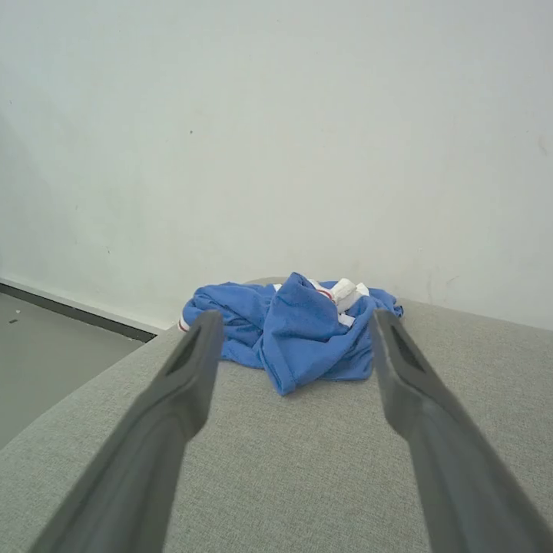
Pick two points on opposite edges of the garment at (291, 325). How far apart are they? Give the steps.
Actual size ≈ 10.2 cm
Endpoints: (285, 281), (301, 385)
Apparent size = √((301 - 285)² + (385 - 281)²) = 105 px
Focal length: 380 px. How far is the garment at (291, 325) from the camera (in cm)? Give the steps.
Depth = focal length · actual size / apparent size = 380 · 10.2 / 105 = 36.9 cm
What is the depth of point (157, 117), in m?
0.810
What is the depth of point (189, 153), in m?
0.810
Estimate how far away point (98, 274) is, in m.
1.081
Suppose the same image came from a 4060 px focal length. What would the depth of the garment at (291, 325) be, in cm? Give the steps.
Depth = focal length · actual size / apparent size = 4060 · 10.2 / 105 = 394.4 cm
